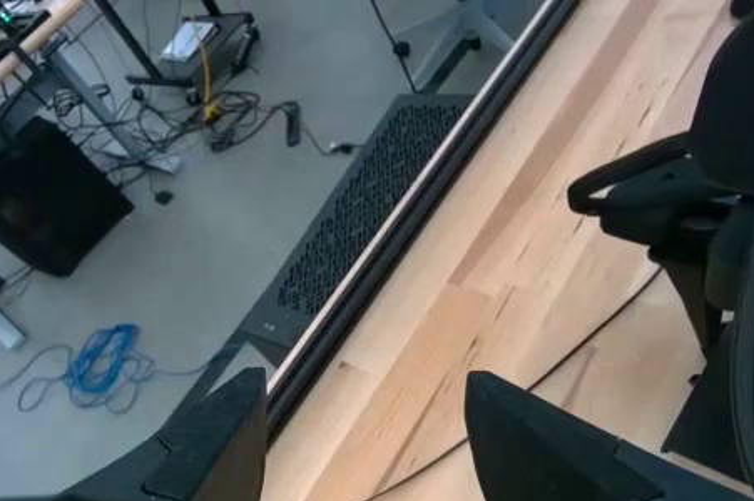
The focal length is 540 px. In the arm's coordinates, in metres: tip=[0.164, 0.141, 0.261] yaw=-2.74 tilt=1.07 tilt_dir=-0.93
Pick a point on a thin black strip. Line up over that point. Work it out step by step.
Thin black strip: pixel (597, 331)
Going straight down, the gripper lands: below the image
Offset right in the image ≈ 0.084 m
Offset up in the image ≈ 0.170 m
Image right, in the arm's axes = (cos(yaw), sin(yaw)) = (cos(-2.74), sin(-2.74)) = (-0.920, -0.391)
Image up, in the arm's axes = (-sin(yaw), cos(yaw)) = (0.391, -0.920)
Move = offset right * image right + offset up * image up = 0.084 * (-0.920, -0.391) + 0.170 * (0.391, -0.920) = (-0.011, -0.189) m
Target = tip + move = (0.164, 0.141) + (-0.011, -0.189) = (0.153, -0.048) m
Distance to move = sqrt((-0.011)^2 + (-0.189)^2) = 0.189 m
Lined up before the move (within 0.02 m)? 0.189 >= 0.02, so no
